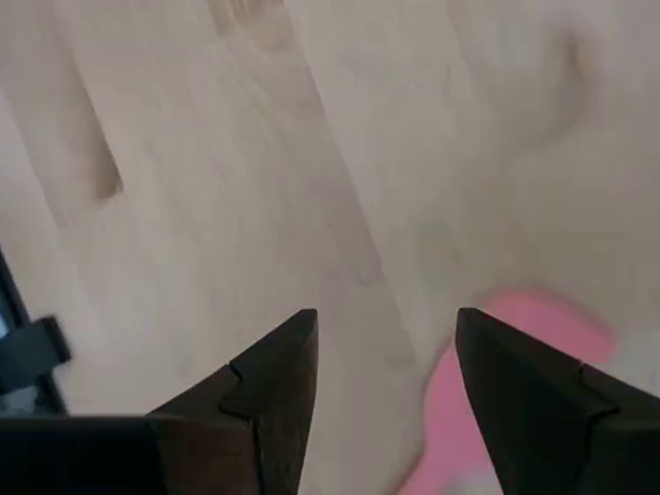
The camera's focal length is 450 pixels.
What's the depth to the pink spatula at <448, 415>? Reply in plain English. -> The camera is separated from the pink spatula at <448, 415> by 14.9 centimetres.
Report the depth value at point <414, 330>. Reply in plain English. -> The camera's distance to point <414, 330> comes out to 15.1 centimetres.
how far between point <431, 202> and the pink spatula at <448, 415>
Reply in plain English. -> The distance of point <431, 202> from the pink spatula at <448, 415> is about 7.2 centimetres.
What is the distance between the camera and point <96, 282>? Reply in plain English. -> In camera coordinates, point <96, 282> has a depth of 21.0 centimetres.
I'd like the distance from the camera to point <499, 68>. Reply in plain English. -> The distance from the camera to point <499, 68> is 12.7 centimetres.
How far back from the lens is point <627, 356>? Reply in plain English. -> The camera sees point <627, 356> at a depth of 12.6 centimetres.
